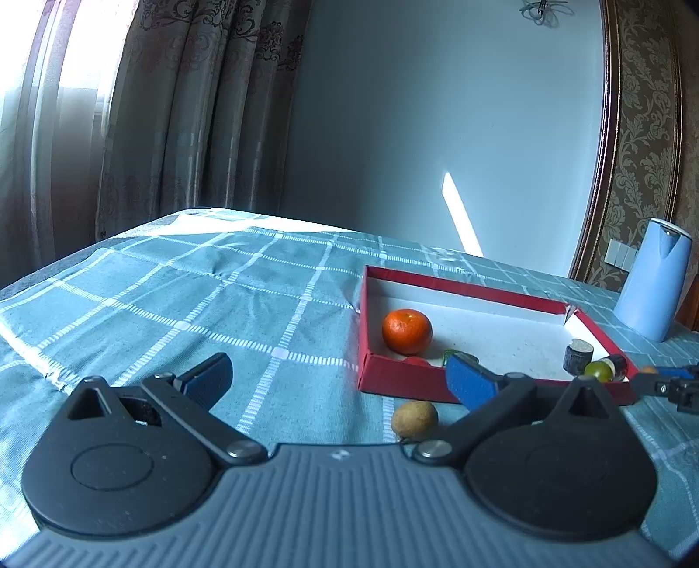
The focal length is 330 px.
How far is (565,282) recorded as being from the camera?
0.65m

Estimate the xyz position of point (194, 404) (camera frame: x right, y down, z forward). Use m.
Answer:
(-0.040, 0.035, 0.077)

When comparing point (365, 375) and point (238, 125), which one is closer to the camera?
point (365, 375)

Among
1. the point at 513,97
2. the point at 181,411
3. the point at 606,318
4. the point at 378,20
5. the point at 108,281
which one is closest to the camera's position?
the point at 181,411

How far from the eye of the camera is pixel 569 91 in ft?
2.75

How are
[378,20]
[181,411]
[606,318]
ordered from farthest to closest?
[378,20], [606,318], [181,411]

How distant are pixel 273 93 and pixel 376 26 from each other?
0.51 meters

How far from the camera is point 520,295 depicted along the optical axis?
1.279 ft

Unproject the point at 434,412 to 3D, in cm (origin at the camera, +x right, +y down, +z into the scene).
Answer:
(5.8, 8.4, 18.3)

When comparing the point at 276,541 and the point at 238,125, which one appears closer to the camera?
the point at 276,541

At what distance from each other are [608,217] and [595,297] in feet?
1.63

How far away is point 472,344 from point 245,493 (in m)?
0.31

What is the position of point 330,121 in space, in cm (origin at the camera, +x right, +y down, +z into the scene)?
(-4.3, -62.6, 121.1)

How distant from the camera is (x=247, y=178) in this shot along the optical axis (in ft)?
3.88

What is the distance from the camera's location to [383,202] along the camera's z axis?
4.060 feet

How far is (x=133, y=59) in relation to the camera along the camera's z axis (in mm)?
589

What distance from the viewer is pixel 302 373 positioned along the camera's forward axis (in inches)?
9.23

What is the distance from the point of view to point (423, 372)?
213mm

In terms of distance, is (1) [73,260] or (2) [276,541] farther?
(1) [73,260]

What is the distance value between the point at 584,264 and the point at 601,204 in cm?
22.4

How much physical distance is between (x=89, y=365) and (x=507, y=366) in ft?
1.18

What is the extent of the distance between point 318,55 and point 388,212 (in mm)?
742

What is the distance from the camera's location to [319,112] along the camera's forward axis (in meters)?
1.21
